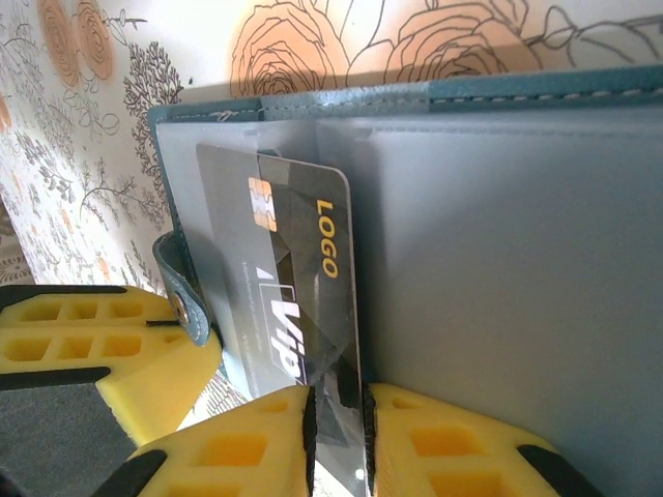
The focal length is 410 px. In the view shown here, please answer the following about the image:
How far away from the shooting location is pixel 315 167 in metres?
0.072

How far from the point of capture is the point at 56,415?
0.340 feet

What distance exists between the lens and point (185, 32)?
0.108m

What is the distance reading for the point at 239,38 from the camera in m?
0.095

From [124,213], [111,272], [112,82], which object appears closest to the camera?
[112,82]

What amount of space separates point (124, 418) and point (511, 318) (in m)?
0.105

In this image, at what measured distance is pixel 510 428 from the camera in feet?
0.223

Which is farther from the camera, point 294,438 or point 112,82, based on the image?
point 112,82

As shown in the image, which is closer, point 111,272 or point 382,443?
point 382,443

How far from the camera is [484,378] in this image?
0.068 metres

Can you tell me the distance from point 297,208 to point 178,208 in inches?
2.32

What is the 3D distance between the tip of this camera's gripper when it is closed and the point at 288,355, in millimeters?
19

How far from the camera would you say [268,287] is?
0.099 meters

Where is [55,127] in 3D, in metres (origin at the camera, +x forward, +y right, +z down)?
(0.221, -0.155, -0.067)

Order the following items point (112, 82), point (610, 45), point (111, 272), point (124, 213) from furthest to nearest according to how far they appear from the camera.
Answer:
point (111, 272) > point (124, 213) > point (112, 82) > point (610, 45)

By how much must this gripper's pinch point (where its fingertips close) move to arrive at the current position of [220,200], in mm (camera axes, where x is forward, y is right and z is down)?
(8, -30, -48)

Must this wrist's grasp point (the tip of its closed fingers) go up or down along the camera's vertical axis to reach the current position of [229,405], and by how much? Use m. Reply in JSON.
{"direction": "down", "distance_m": 0.034}

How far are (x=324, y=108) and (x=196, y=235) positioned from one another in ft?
0.203

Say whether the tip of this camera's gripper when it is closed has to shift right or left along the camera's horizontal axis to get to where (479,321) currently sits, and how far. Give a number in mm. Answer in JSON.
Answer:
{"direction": "right", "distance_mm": 22}

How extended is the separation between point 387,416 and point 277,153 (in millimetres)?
54

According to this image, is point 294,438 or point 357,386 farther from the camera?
point 357,386

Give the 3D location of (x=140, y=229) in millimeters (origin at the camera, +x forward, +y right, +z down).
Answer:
(183, -88, -9)

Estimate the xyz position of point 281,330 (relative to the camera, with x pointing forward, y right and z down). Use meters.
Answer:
(0.103, -0.013, 0.021)

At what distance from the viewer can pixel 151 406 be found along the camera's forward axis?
116 mm

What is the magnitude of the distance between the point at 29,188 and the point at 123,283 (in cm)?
17.8

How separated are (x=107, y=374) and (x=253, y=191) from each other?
0.066 m

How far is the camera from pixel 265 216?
0.290 feet
